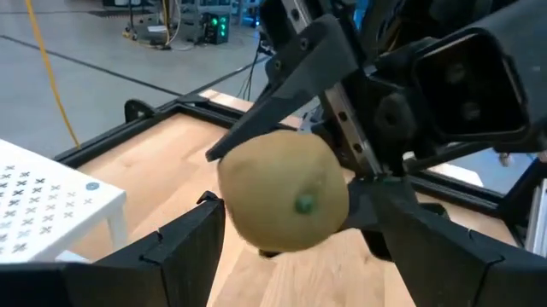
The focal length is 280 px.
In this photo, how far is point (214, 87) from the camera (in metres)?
3.109

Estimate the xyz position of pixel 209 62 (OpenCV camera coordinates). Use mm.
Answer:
(-905, -1292, 3798)

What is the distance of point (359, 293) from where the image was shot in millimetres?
341

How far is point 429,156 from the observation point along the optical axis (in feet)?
0.477

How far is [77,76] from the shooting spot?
106.80 inches

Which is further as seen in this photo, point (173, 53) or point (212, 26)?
point (212, 26)

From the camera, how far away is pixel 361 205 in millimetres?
132

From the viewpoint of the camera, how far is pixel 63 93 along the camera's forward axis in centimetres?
238.5

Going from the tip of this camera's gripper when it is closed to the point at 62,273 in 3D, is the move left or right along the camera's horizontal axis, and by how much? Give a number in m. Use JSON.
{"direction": "left", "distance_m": 0.038}

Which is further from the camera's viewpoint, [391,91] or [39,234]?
[39,234]

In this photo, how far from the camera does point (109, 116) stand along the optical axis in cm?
220.6

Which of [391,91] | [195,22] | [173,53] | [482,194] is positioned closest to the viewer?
[391,91]

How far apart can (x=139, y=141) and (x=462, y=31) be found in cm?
53.6

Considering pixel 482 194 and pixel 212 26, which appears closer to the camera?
pixel 482 194

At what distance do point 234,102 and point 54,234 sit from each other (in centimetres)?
60.4

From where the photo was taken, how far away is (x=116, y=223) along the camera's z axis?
0.235 metres

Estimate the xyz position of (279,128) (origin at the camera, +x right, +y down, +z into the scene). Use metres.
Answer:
(0.010, -0.066, 0.649)

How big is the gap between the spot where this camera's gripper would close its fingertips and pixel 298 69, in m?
0.060

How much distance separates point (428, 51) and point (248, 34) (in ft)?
19.513

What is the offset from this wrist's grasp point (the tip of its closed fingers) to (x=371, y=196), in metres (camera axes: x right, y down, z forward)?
(0.036, 0.000, 0.023)

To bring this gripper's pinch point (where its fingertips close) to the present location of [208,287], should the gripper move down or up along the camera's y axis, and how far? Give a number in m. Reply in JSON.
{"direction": "down", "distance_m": 0.023}

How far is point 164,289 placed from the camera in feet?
0.199

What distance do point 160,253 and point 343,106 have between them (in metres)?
0.118

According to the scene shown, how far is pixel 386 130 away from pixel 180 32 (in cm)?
491.6

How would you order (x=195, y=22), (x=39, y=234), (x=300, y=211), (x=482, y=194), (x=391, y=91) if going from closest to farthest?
(x=300, y=211)
(x=391, y=91)
(x=39, y=234)
(x=482, y=194)
(x=195, y=22)

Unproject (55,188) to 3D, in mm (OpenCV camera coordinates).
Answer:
(-174, 25, 217)

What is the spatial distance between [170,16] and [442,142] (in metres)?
4.875
